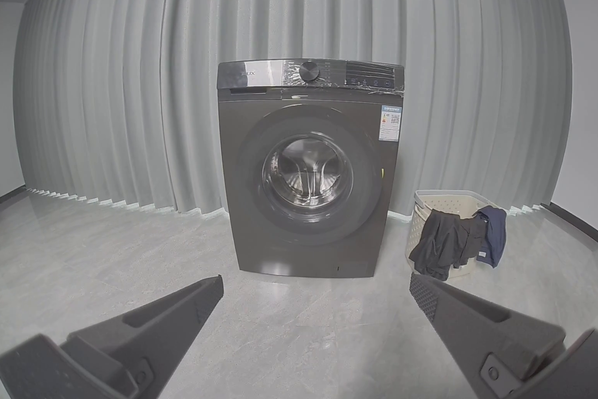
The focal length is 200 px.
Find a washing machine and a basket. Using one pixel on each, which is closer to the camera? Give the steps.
Washing machine: at (311, 131), depth ≈ 61.6 cm
Basket: at (463, 203), depth ≈ 90.3 cm
Depths: 61.6 < 90.3
Answer: washing machine
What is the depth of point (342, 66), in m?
0.552
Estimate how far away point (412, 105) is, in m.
1.119
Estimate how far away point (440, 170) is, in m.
1.196
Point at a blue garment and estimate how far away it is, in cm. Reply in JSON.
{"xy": [491, 250], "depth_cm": 63.4}
